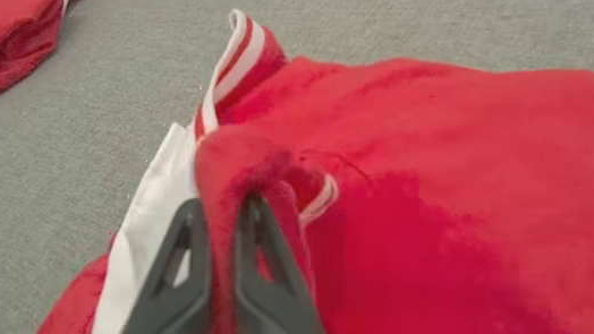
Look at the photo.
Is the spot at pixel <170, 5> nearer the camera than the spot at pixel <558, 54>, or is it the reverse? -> spot at pixel <558, 54>
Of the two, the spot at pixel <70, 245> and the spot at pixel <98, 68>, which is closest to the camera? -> spot at pixel <70, 245>
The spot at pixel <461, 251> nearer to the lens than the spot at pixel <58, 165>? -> Yes.
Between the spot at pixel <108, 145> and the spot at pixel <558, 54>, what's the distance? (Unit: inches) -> 7.6
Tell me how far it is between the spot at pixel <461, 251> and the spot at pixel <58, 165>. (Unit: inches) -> 7.6
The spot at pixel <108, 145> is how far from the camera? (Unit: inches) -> 10.4
